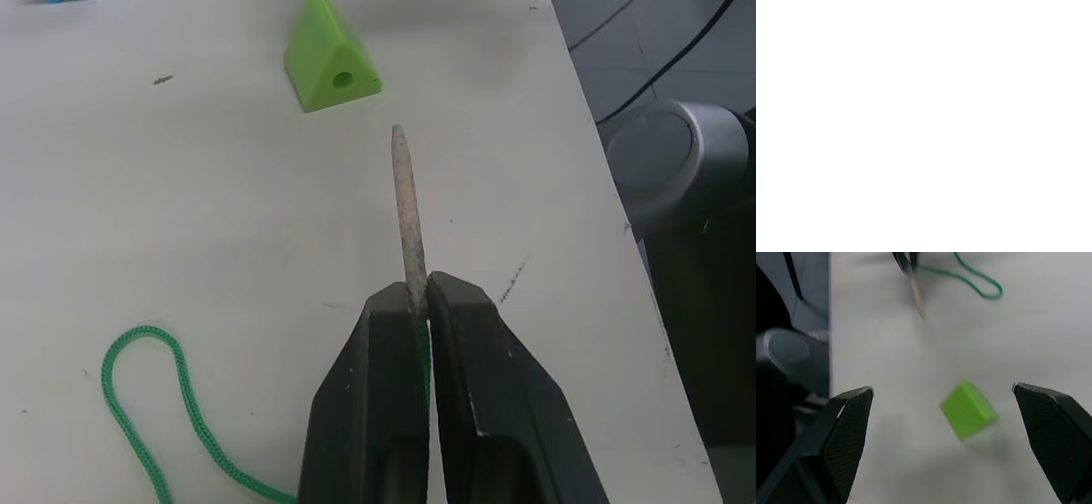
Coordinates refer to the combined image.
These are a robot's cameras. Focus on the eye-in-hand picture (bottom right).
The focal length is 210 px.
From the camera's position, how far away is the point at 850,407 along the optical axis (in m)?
0.073

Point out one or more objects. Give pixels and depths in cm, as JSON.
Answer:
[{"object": "wedge", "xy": [968, 410], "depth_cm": 13.1}]

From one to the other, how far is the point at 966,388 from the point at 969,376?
30 millimetres

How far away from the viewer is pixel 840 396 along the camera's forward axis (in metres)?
0.078

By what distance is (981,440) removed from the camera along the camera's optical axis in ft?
0.451

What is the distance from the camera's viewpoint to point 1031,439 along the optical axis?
0.286 ft

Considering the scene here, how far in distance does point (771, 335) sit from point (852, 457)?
39.5 centimetres

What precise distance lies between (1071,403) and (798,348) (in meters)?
0.409

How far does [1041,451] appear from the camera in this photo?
0.079 meters

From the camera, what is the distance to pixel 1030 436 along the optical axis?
0.088 meters

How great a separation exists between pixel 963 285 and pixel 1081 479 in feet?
0.628

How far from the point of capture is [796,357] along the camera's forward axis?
0.358 meters

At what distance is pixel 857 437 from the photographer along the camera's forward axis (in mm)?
80

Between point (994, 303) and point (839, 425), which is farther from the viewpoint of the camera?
point (994, 303)

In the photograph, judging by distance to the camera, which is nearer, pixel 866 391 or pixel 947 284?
pixel 866 391

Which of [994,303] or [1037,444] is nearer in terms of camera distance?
[1037,444]

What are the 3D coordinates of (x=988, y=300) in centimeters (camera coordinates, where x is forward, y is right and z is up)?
(19.9, 6.2, 7.3)

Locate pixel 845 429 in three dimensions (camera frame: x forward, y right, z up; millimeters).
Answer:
(67, -26, -17)
